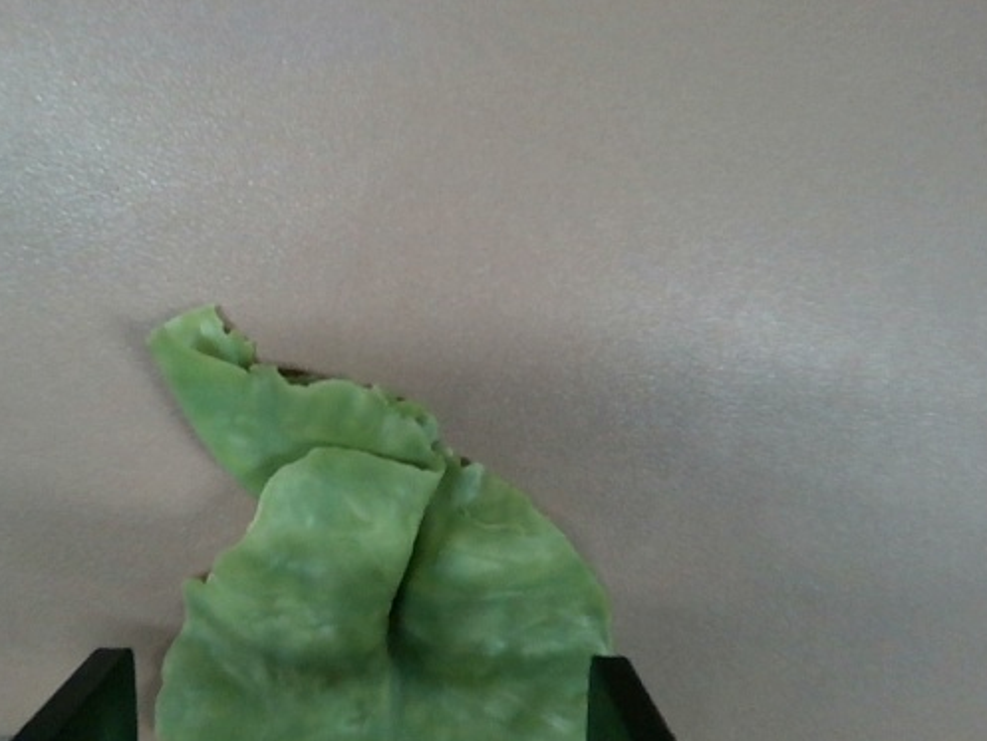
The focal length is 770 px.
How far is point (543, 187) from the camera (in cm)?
17.2
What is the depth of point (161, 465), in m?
0.174
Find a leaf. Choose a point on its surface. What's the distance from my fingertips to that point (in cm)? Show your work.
Where the fingertips would meet: at (363, 693), depth ~ 16.4 cm
Leaf: at (388, 680), depth ~ 17.9 cm
Ahead = object depth - fingertip depth = 17.9 - 16.4 = 1.5 cm
Right of the fingertips ~ 0.5 cm
Down from the fingertips ~ 0.3 cm
Straight-line distance = sqrt(ahead**2 + right**2 + down**2) = sqrt(1.5**2 + 0.5**2 + 0.3**2) = 1.6 cm
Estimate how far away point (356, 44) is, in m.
0.164
